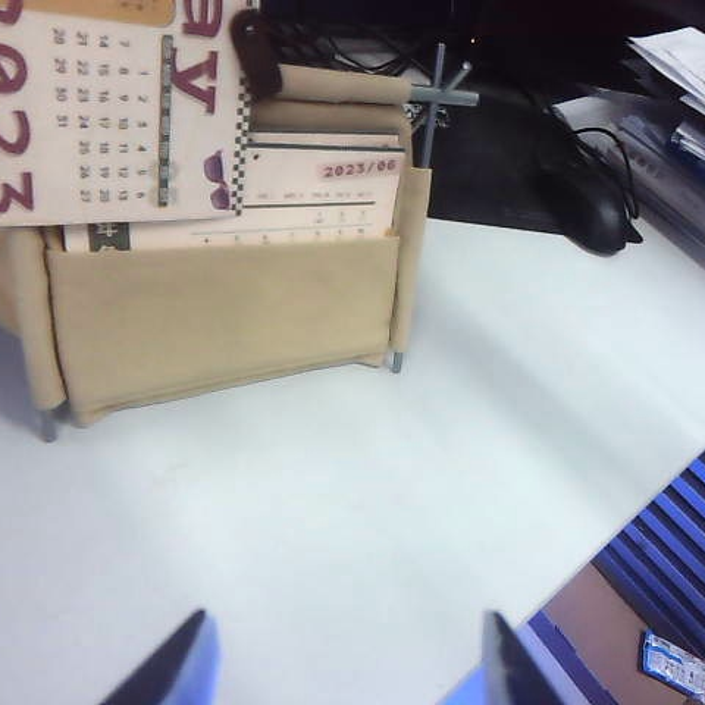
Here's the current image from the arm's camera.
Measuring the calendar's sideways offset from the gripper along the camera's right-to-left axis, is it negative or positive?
Positive
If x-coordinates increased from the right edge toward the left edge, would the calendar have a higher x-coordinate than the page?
No
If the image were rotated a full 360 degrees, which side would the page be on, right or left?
Left
